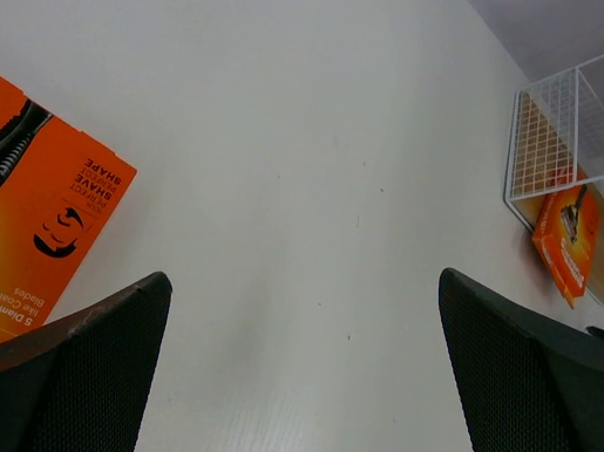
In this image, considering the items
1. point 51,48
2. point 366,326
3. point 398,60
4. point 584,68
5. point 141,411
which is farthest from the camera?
point 584,68

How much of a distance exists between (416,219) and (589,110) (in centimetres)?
49.9

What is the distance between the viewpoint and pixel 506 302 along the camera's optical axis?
11.1 centimetres

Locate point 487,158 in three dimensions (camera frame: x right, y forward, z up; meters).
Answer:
(0.225, 0.555, 0.082)

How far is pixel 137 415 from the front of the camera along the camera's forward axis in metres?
0.121

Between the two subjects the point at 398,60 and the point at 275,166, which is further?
the point at 398,60

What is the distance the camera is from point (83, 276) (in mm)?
246

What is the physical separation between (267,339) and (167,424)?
83 millimetres

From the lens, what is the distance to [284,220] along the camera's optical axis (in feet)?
1.115

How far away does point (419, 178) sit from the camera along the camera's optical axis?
45.8cm

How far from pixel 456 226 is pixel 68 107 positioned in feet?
1.240

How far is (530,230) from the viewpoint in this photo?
0.589m

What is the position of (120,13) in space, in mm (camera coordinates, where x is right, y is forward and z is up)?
(-115, 288, 135)

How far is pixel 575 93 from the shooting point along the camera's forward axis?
0.569 meters

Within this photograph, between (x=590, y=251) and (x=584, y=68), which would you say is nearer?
(x=590, y=251)

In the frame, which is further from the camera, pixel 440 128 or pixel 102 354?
pixel 440 128

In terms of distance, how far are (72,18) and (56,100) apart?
0.054 m

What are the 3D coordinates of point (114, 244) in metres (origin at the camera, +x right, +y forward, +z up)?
(-0.106, 0.260, -0.010)

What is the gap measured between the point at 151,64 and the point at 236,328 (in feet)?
0.588

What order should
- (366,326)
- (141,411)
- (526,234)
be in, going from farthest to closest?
(526,234)
(366,326)
(141,411)

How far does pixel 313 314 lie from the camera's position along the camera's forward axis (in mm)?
340

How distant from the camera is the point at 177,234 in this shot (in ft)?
0.934

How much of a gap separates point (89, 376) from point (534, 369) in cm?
8.9
